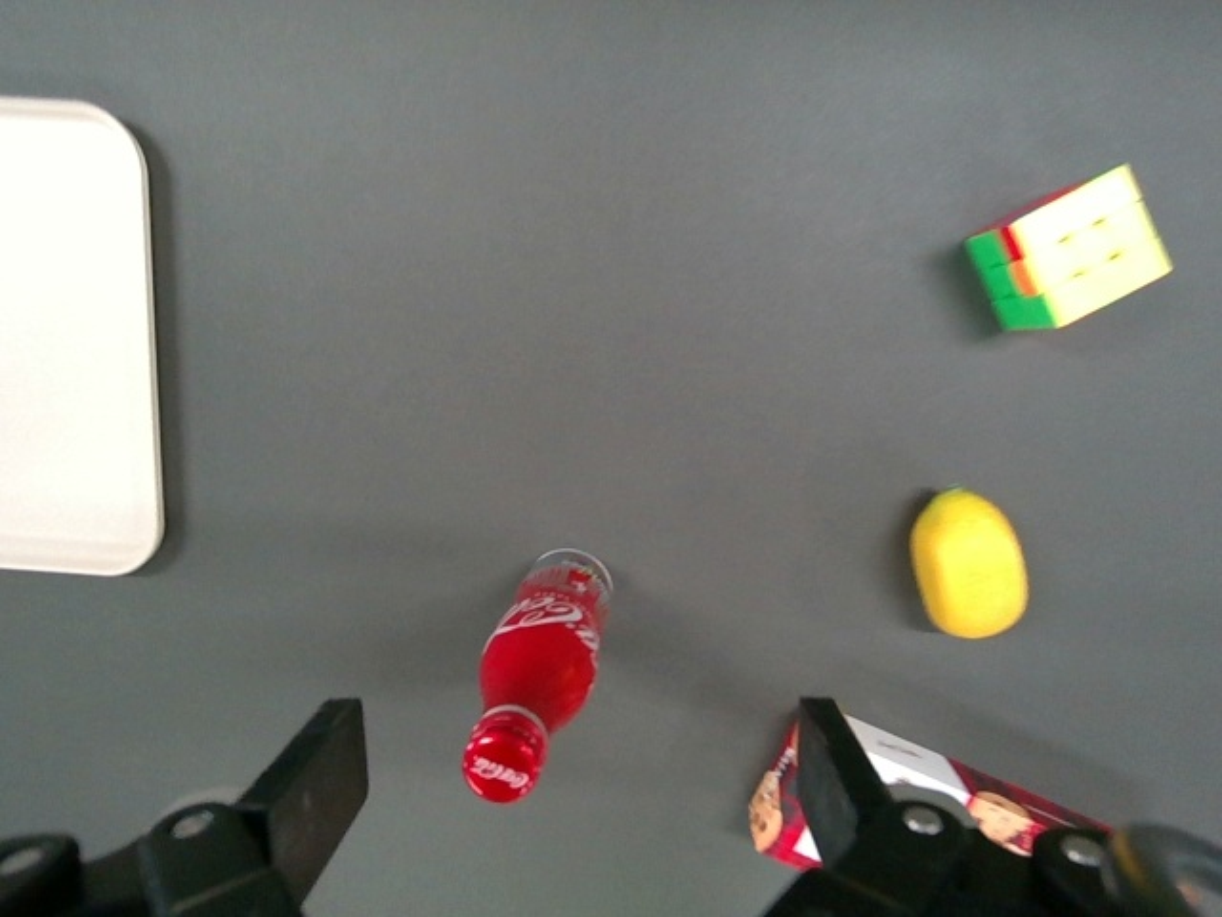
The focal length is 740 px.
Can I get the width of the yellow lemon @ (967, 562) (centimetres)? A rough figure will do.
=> 6 cm
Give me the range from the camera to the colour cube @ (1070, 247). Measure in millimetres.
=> 346 mm
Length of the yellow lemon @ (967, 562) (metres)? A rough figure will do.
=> 0.08 m
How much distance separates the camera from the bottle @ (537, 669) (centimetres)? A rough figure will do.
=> 31 cm
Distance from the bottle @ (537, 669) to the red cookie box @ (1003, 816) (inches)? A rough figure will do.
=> 12 in
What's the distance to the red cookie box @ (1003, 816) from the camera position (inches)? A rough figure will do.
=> 16 in
